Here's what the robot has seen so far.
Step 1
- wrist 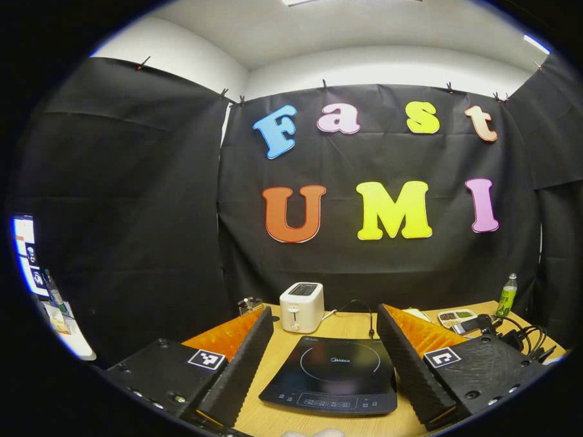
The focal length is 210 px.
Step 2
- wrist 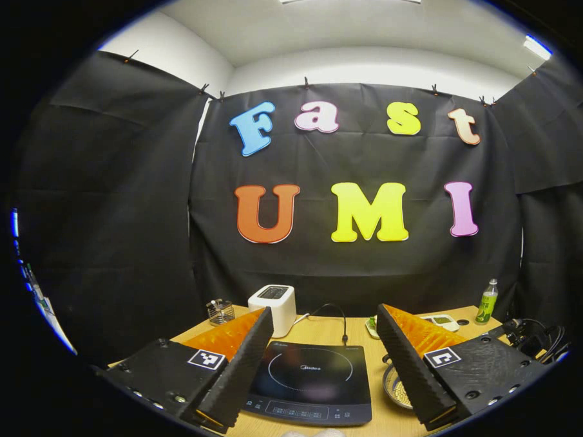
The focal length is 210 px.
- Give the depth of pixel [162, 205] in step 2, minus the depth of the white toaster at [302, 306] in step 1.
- 20.8 cm
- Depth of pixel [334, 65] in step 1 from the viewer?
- 128.2 cm
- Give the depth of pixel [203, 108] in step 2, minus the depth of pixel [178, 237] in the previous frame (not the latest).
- 14.5 cm
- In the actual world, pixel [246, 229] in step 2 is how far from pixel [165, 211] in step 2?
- 42.6 cm
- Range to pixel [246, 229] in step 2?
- 98.1 cm
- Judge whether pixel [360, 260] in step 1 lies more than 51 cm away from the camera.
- Yes
